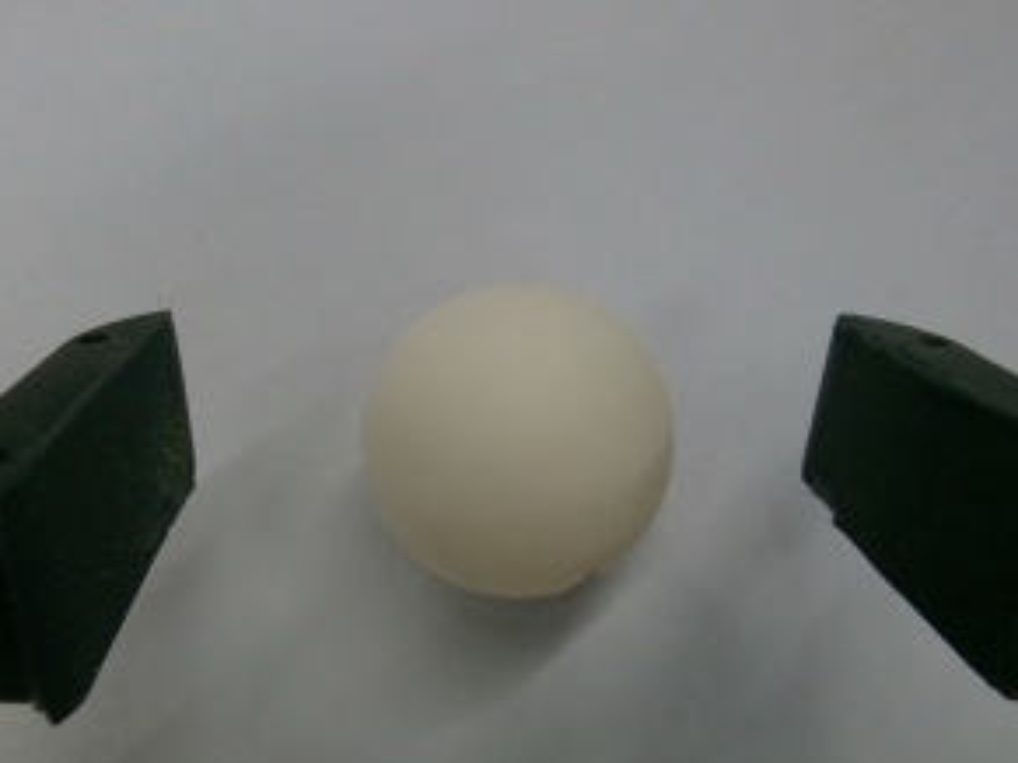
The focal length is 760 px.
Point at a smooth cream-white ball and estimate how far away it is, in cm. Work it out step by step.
Location: (519, 407)
Opposite edges: (365, 442), (673, 442)
Span in the image = 673 - 365 = 308 px
Actual span ≈ 3.7 cm
Depth = focal length × actual span / span in the image = 760 × 3.7 / 308 = 9.1 cm
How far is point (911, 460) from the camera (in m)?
0.078
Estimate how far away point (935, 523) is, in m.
0.075
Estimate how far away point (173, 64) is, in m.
0.144
